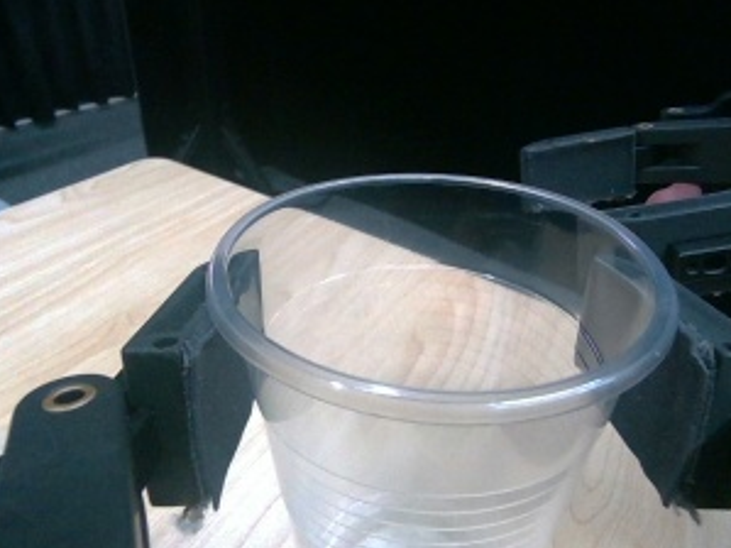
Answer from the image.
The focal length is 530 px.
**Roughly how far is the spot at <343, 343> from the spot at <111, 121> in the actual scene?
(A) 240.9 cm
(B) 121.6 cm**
A

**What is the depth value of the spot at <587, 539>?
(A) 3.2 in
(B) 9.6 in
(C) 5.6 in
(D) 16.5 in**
B

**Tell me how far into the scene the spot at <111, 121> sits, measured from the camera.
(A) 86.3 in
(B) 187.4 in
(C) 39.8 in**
A

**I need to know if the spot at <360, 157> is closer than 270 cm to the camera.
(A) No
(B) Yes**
B

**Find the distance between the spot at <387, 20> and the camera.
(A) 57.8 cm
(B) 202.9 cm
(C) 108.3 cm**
C

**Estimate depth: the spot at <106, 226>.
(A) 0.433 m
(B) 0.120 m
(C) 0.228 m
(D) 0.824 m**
A

